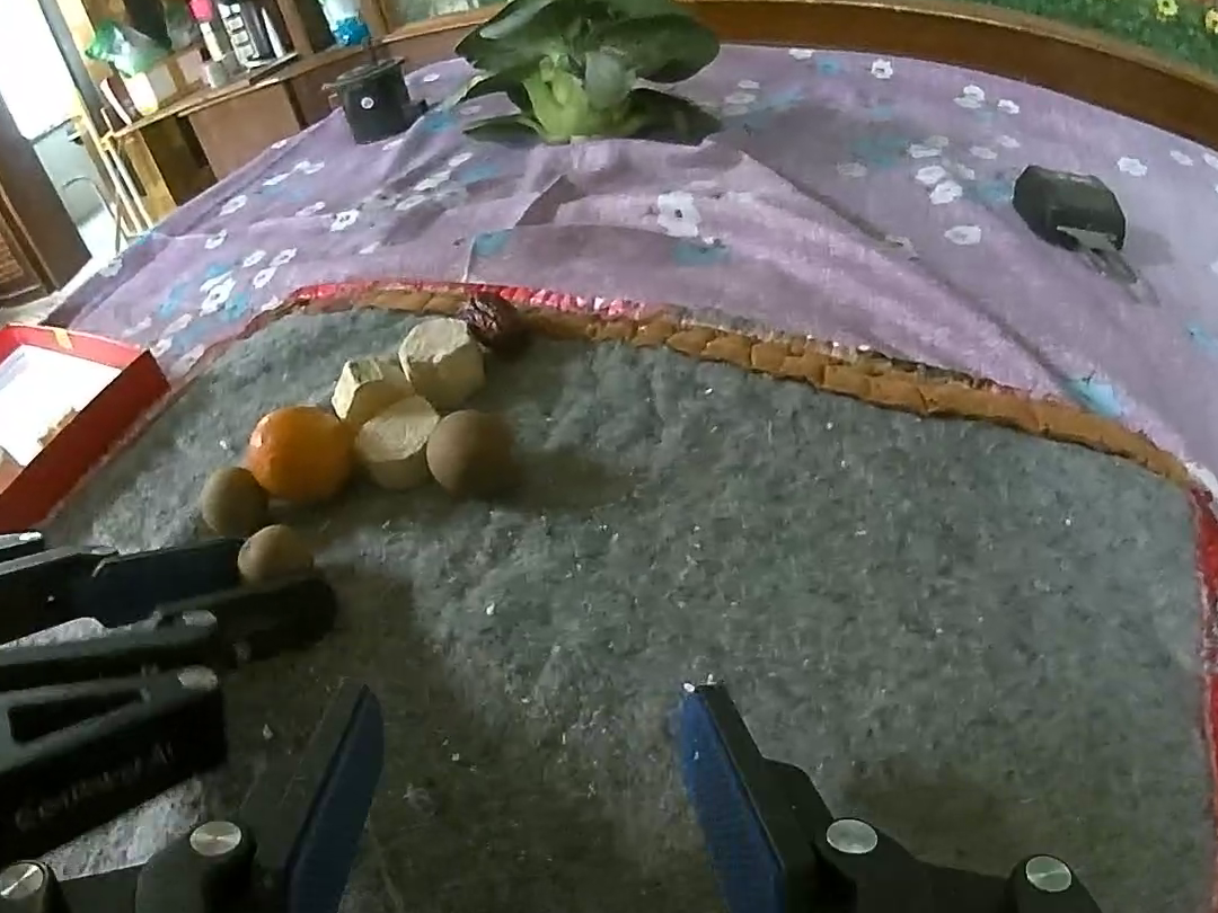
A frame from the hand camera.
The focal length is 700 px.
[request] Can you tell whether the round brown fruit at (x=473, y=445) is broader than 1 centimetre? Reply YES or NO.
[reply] YES.
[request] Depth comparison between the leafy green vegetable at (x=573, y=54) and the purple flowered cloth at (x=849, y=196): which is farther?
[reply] The leafy green vegetable.
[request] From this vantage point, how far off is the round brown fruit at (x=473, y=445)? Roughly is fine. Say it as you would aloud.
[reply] Nineteen centimetres.
